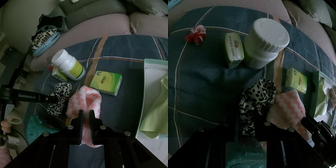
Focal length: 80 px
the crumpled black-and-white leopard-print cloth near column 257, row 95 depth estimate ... 10.9 cm
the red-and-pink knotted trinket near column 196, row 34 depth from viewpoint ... 10.2 cm
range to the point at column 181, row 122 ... 10.1 cm
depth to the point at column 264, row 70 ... 15.4 cm
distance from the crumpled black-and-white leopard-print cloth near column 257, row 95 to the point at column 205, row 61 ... 11.3 cm
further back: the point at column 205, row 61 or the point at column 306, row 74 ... the point at column 306, row 74
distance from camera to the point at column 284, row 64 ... 16.5 cm
